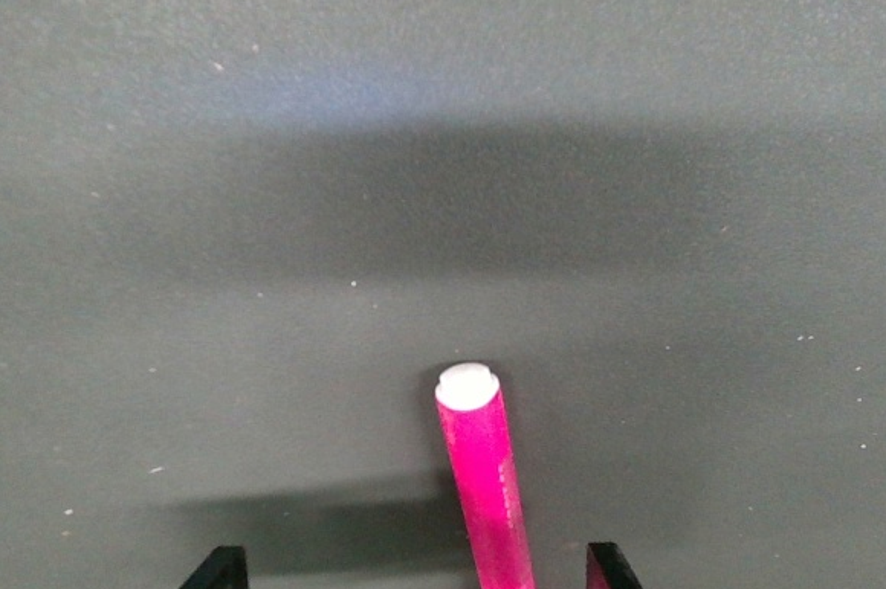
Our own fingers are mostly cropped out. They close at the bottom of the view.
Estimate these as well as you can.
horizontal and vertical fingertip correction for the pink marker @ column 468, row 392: Right: 1.3 centimeters; up: 5.7 centimeters
